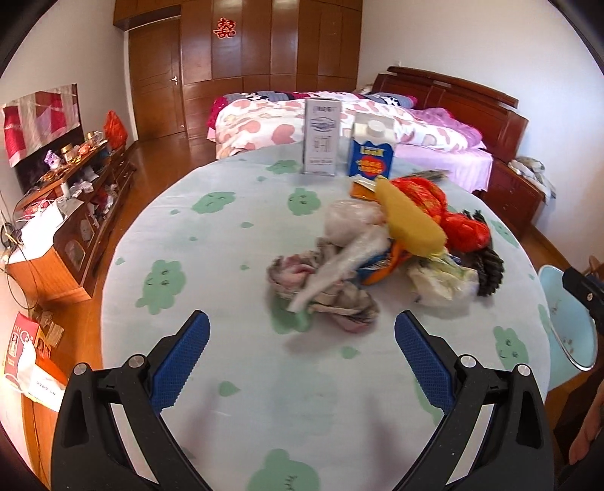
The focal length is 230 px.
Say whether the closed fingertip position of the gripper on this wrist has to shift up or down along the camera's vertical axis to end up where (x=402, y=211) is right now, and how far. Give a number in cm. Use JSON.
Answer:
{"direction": "up", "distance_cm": 6.5}

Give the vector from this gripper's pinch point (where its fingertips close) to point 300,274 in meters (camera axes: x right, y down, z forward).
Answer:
(-0.001, -0.015, 0.052)

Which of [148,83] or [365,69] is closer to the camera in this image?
[148,83]

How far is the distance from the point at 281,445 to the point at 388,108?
1.846 meters

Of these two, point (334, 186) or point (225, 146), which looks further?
point (225, 146)

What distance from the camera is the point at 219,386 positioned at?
127 mm

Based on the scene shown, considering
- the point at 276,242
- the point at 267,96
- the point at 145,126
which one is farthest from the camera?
the point at 145,126

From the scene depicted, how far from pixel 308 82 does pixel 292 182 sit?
3.410 metres

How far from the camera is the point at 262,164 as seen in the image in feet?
1.269

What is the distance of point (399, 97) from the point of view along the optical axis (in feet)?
6.224

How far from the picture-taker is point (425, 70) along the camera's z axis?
5.850ft

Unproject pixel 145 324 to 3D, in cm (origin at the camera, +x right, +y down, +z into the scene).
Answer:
(-12.9, 6.2, 15.2)

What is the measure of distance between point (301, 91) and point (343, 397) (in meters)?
3.655

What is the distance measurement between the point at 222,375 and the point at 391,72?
11.097ft

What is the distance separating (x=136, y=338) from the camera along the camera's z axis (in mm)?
140

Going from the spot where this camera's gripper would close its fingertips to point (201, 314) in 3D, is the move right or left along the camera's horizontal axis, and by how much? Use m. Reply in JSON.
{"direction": "left", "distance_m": 0.048}

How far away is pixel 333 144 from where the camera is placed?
340mm

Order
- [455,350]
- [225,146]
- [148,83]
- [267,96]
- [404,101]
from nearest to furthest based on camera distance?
[455,350] < [225,146] < [267,96] < [404,101] < [148,83]

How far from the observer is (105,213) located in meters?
1.125

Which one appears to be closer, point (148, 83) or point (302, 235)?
point (302, 235)

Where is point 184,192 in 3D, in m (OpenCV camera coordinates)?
(-0.176, -0.083, 0.310)

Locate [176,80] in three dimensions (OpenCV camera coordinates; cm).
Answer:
(-183.2, -243.8, 234.5)

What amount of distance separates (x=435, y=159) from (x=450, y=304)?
1238 millimetres

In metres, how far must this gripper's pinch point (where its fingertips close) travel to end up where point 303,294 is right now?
0.023

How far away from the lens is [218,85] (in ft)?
7.917

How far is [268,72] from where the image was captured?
2521 mm

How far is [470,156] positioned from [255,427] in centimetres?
179.7
